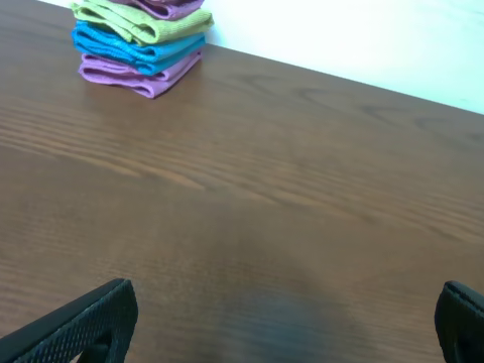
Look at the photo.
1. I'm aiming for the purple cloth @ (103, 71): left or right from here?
Left, that's it.
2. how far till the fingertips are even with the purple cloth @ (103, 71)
Around 0.347 metres to go.
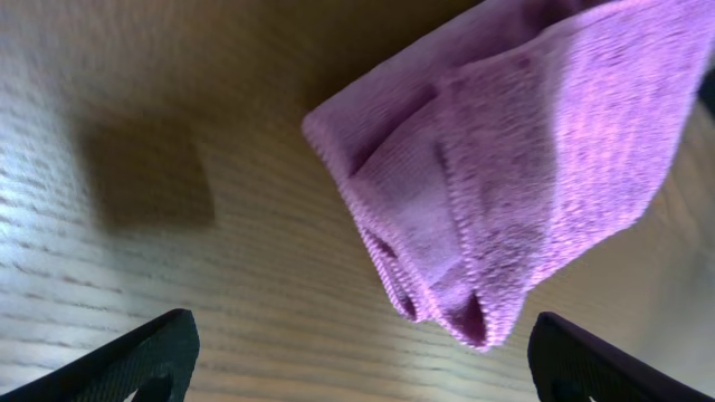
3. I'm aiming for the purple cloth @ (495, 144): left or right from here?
Right, that's it.
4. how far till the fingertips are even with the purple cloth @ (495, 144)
Around 0.042 metres to go.
